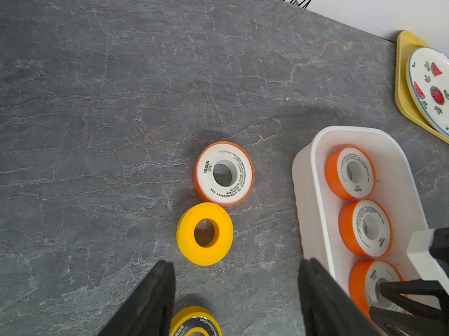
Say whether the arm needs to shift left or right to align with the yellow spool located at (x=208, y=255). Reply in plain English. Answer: With the gripper as reference, the yellow spool located at (x=208, y=255) sits to the left.
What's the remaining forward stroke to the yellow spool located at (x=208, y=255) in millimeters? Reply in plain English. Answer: Along where the gripper points, the separation between its tips and the yellow spool located at (x=208, y=255) is 105 mm.
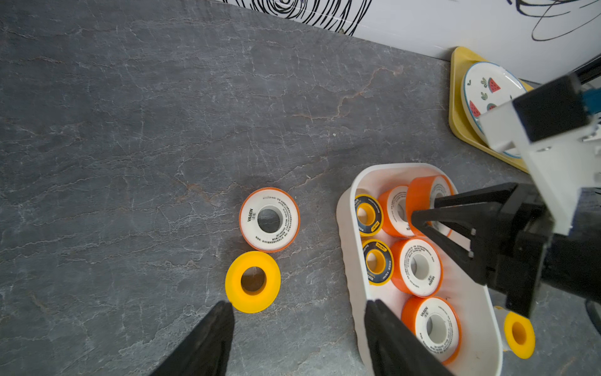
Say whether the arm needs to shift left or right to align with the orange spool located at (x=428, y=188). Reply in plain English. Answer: With the gripper as reference, the orange spool located at (x=428, y=188) sits to the right.
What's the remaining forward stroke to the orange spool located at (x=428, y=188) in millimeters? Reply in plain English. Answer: Along where the gripper points, the separation between its tips and the orange spool located at (x=428, y=188) is 156 mm.
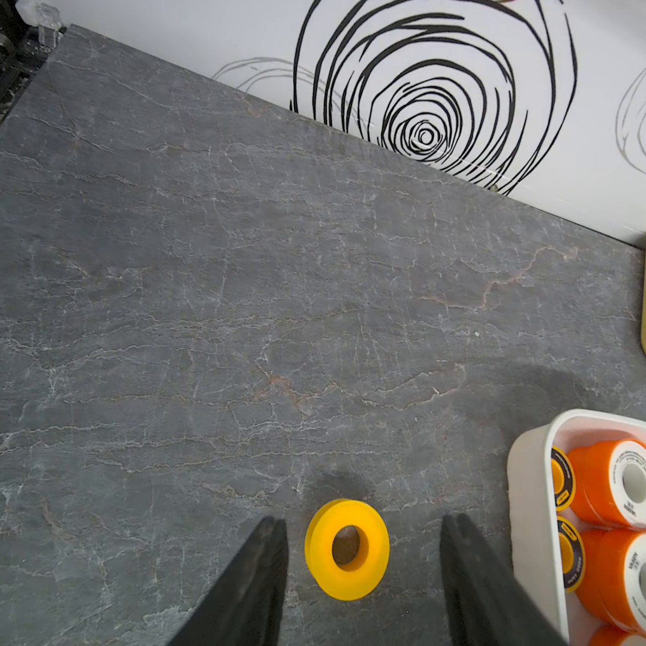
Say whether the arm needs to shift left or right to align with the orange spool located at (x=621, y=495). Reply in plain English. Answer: With the gripper as reference, the orange spool located at (x=621, y=495) sits to the right.
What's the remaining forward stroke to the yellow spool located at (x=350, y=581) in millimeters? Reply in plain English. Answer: Along where the gripper points, the separation between its tips and the yellow spool located at (x=350, y=581) is 85 mm.
